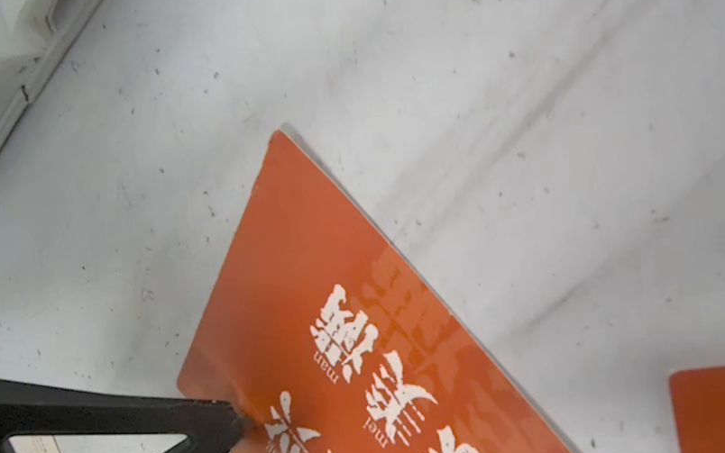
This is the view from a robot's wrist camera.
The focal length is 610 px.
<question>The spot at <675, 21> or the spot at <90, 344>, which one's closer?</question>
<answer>the spot at <675, 21></answer>
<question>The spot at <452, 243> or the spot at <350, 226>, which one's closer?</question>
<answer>the spot at <452, 243></answer>
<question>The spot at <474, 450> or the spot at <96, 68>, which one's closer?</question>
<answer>the spot at <474, 450></answer>
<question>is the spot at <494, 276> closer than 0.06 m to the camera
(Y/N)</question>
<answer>N</answer>
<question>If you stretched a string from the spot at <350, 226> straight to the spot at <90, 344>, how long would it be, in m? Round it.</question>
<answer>0.17 m</answer>
